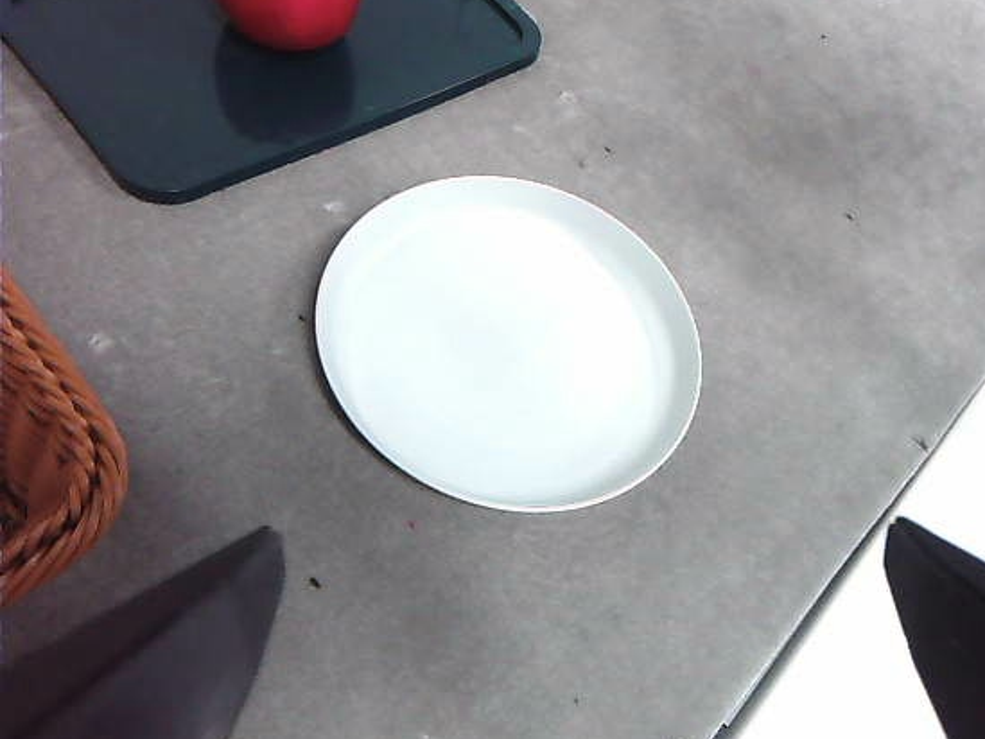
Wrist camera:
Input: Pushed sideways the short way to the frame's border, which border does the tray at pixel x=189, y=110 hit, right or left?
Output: Left
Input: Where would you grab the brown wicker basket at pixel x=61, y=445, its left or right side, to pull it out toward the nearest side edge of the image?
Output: Left
